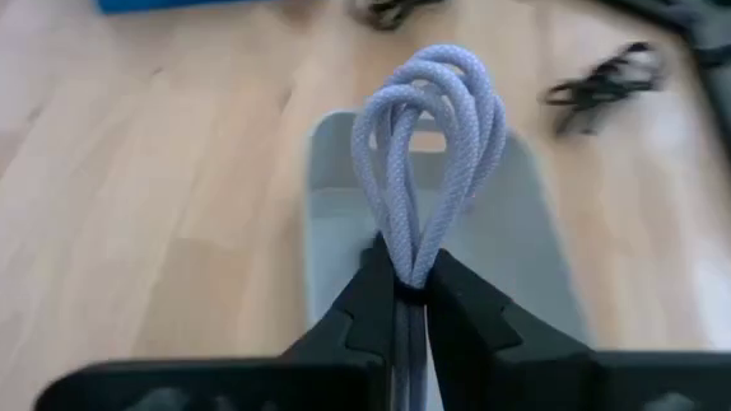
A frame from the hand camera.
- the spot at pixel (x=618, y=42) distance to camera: 48.5 cm
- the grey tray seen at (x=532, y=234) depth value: 24.9 cm
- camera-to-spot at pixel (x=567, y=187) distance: 35.9 cm
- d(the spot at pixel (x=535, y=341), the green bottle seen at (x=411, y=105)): no green bottle visible
